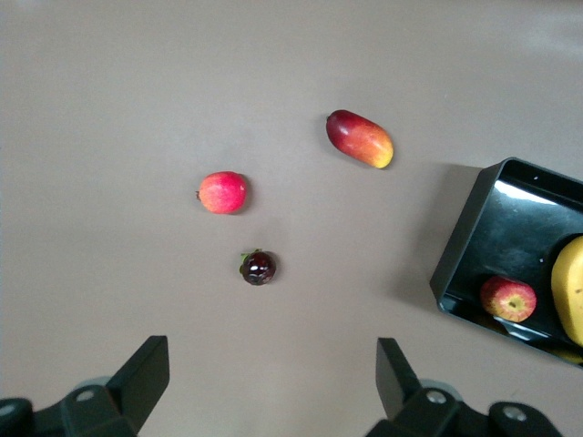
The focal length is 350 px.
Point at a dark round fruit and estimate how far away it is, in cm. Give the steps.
Location: (258, 268)
Endpoints: (242, 274), (274, 260)
Size in the image = sqrt((274 - 242)**2 + (274 - 260)**2) = 35 px
Actual size ~ 6.1 cm
Distance from the camera = focal length * actual size / size in the image = 350 * 6.1 / 35 = 61.0 cm
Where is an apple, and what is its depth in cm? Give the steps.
Location: (508, 299)
Endpoints: (501, 317), (514, 279)
Size in the image = sqrt((514 - 501)**2 + (317 - 279)**2) = 40 px
Actual size ~ 6.0 cm
Distance from the camera = focal length * actual size / size in the image = 350 * 6.0 / 40 = 52.5 cm
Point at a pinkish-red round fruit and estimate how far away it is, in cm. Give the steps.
Location: (221, 193)
Endpoints: (197, 192), (246, 192)
Size in the image = 246 - 197 = 49 px
Actual size ~ 8.3 cm
Distance from the camera = focal length * actual size / size in the image = 350 * 8.3 / 49 = 59.3 cm
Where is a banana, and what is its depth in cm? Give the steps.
Location: (567, 268)
Endpoints: (567, 245), (567, 334)
Size in the image = 334 - 245 = 89 px
Actual size ~ 14.3 cm
Distance from the camera = focal length * actual size / size in the image = 350 * 14.3 / 89 = 56.2 cm
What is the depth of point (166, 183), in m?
0.663
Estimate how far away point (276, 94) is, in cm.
61.6
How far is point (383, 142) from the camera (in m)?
0.556
